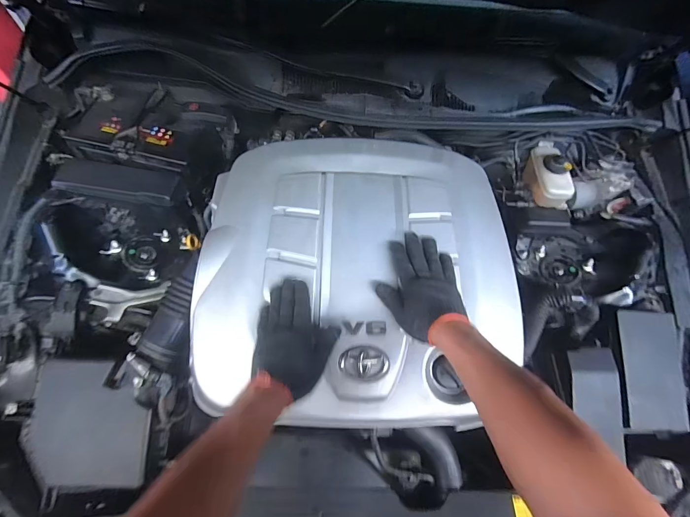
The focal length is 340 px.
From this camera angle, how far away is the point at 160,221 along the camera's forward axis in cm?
77.3

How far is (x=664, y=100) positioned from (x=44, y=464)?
1.439m

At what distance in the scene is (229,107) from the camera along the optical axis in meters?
0.749

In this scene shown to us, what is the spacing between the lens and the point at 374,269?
60.9cm

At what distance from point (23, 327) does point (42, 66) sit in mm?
540

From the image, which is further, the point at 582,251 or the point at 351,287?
the point at 582,251

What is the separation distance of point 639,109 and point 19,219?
139.3 cm

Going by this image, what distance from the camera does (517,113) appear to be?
2.489 feet

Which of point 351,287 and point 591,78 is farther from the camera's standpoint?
point 591,78

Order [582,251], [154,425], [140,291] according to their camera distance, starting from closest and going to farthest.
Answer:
1. [154,425]
2. [140,291]
3. [582,251]

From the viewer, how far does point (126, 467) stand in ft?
1.830

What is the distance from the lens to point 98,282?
66.8 cm

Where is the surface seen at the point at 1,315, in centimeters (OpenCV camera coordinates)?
(-64.8, 10.8, 64.6)

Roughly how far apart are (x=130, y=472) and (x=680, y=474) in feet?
3.147

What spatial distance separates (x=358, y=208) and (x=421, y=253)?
5.71 inches

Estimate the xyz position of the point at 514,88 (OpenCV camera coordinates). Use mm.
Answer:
(378, -379, 764)

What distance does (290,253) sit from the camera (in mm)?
608

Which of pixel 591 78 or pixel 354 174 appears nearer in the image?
pixel 354 174

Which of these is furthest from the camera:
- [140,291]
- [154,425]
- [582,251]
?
[582,251]

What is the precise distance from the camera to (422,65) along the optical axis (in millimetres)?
761

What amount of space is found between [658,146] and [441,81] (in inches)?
21.67

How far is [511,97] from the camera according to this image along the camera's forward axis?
2.502 ft

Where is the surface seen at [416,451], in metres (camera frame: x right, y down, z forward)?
(0.141, 0.381, 0.673)
